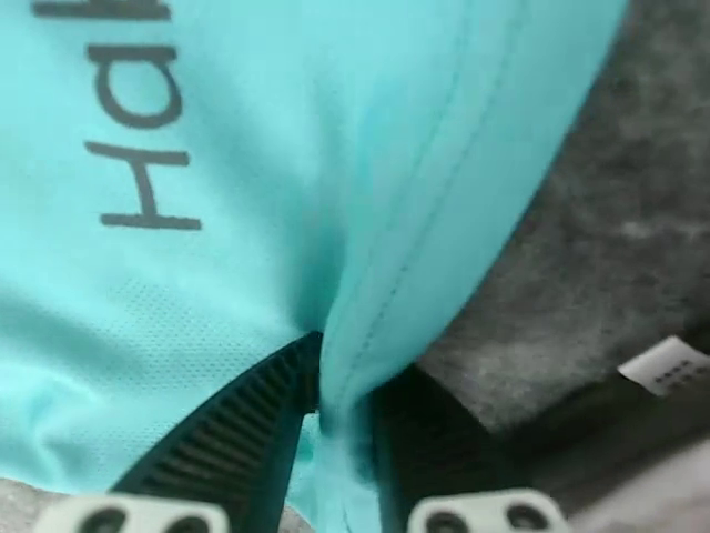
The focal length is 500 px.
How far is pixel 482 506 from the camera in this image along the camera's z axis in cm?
7.5

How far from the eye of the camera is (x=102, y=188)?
0.302 ft

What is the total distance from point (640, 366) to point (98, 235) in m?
0.11

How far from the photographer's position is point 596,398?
118 mm

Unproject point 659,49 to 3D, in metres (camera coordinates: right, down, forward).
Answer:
(0.046, -0.034, 0.079)

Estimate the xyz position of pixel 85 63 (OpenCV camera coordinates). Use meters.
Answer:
(-0.044, -0.032, 0.078)

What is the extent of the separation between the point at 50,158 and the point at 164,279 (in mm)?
31

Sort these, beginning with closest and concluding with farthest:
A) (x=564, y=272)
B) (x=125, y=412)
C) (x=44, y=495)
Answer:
(x=564, y=272) → (x=125, y=412) → (x=44, y=495)

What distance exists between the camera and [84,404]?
4.94 inches

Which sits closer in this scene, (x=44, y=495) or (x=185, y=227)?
(x=185, y=227)

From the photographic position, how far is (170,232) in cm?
9.8

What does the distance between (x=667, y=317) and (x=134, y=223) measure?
0.364 feet

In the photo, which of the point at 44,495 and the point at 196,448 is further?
the point at 44,495

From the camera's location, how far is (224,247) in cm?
9.9

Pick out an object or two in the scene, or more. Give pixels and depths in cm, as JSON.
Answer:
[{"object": "teal shirt", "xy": [279, 167], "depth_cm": 8.8}]

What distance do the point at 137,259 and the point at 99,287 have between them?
1.2cm

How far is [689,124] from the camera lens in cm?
8.5

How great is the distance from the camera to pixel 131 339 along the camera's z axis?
11.5 centimetres
